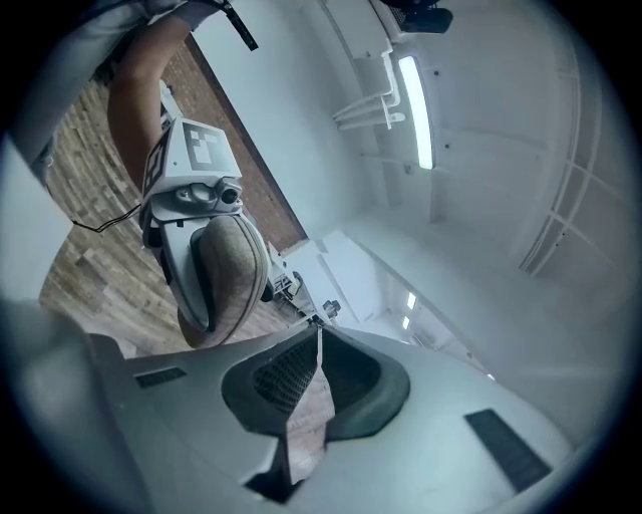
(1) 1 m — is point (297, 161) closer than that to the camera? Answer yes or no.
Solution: No
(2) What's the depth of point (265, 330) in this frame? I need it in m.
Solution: It's 2.312 m away.
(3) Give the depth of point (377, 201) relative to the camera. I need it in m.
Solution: 3.133 m, roughly.
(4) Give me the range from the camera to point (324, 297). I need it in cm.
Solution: Somewhere near 435.1 cm.
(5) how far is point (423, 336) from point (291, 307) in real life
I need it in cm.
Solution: Straight line: 542.2 cm.
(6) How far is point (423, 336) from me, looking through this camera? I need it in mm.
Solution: I'd say 5015 mm.
